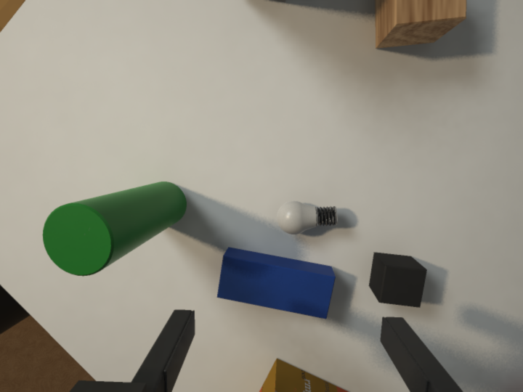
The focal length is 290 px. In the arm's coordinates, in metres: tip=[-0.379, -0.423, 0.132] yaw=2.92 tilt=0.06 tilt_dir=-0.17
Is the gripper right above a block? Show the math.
Block: pixel (276, 282)
Spot straight below the gripper: (287, 276)
Offset right in the picture ≈ -0.007 m
Offset up in the picture ≈ -0.005 m
Picture right, in the arm's axes = (cos(yaw), sin(yaw)) = (cos(2.92), sin(2.92)) = (-0.976, 0.220)
Picture up, in the arm's axes = (-sin(yaw), cos(yaw)) = (-0.220, -0.976)
Move = offset right × picture right + offset up × picture up = -0.007 × (-0.976, 0.220) + (-0.005) × (-0.220, -0.976) = (0.008, 0.003) m
New position = tip + move = (-0.379, -0.423) + (0.008, 0.003) = (-0.371, -0.420) m
Length of the move = √(0.008² + 0.003²) = 0.009 m
Lined up (within 0.02 m)? 0.009 < 0.02, so yes
